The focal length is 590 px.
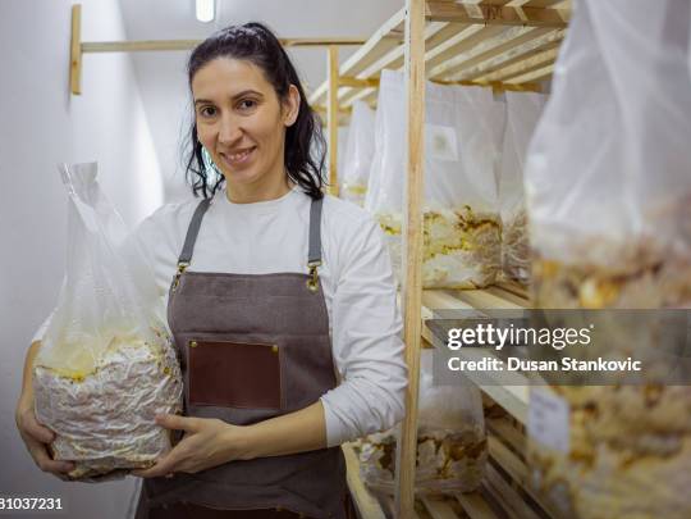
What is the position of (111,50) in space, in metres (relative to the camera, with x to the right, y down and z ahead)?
(-0.63, -0.57, 1.62)

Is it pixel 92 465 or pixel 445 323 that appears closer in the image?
pixel 92 465

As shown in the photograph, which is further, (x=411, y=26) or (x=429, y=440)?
(x=429, y=440)

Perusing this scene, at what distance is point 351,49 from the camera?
2681 mm

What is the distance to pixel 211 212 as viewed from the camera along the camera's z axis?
1112 millimetres

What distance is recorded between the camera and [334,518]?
1.07 metres

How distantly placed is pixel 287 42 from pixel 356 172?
0.62 meters

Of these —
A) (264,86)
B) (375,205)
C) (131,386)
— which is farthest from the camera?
(375,205)

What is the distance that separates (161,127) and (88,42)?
1987 mm

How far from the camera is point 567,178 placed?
366 millimetres

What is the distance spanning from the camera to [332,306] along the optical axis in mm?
1010

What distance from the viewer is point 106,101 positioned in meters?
2.27

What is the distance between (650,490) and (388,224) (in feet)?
3.75

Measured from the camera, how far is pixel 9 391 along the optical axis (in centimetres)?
120

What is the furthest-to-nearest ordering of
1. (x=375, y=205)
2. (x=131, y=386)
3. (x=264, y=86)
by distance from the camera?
(x=375, y=205)
(x=264, y=86)
(x=131, y=386)

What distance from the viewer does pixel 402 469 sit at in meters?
1.21

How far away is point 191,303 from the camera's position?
3.34ft

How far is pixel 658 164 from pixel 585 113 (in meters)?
0.06

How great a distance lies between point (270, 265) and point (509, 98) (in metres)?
0.85

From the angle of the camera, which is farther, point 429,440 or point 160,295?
point 429,440

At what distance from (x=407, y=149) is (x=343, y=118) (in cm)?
216

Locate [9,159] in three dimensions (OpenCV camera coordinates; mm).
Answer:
(-670, -199, 1200)

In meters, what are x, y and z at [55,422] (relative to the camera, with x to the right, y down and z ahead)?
(-0.40, 0.22, 0.82)
